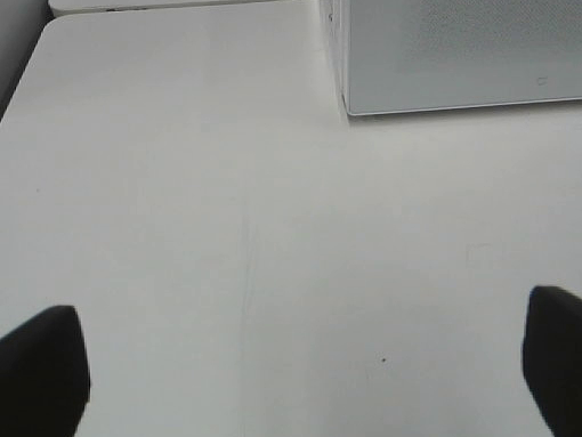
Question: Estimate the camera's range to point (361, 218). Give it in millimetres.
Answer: 473 mm

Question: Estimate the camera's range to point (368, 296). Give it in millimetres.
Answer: 425 mm

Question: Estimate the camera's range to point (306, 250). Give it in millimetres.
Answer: 456 mm

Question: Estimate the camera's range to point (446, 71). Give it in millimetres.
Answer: 499 mm

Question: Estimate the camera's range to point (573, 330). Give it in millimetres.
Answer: 101 mm

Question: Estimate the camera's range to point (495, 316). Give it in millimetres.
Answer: 406 mm

